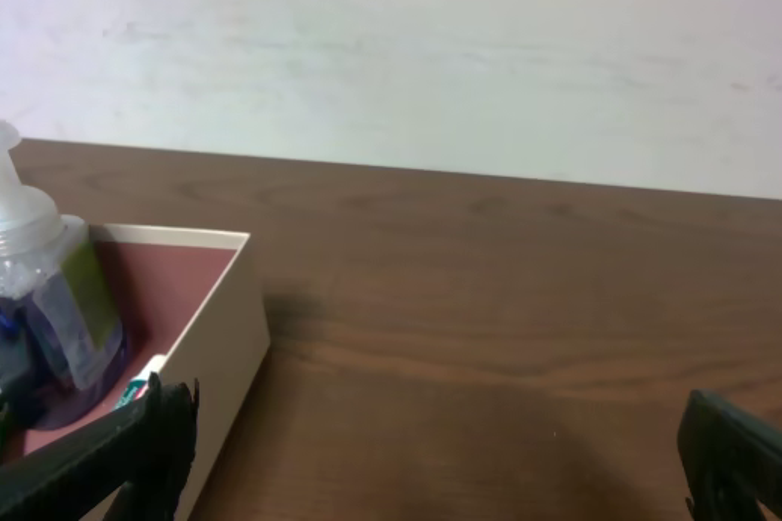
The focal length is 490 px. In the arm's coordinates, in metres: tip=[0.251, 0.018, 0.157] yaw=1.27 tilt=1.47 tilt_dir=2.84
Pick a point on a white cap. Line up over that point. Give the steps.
White cap: pixel (9, 219)
Spot straight below the gripper: below the picture
Gap right in the picture ≈ -0.210 m
Gap up in the picture ≈ 0.145 m
Picture right, in the arm's axes = (cos(yaw), sin(yaw)) = (cos(1.27), sin(1.27)) = (0.296, 0.955)
Picture up, in the arm's axes = (-sin(yaw), cos(yaw)) = (-0.955, 0.296)
Move = gap right × picture right + gap up × picture up = -0.210 × (0.296, 0.955) + 0.145 × (-0.955, 0.296) = (-0.201, -0.158) m
New position = tip + move = (0.251, 0.018) + (-0.201, -0.158) = (0.050, -0.140) m
Distance to move = √((-0.201)² + (-0.158)²) = 0.256 m
Lined up already (within 0.02 m)? 0.256 ≥ 0.02, so no
